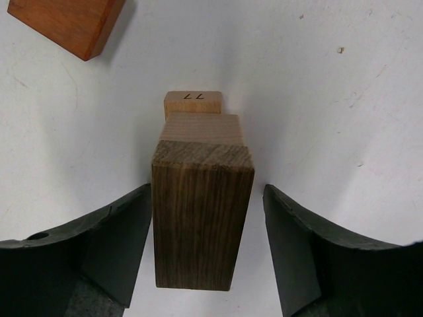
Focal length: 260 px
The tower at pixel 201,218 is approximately 3.0 cm in width.
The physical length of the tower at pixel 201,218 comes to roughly 8.3 cm.
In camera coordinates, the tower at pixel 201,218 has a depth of 8.4 cm.
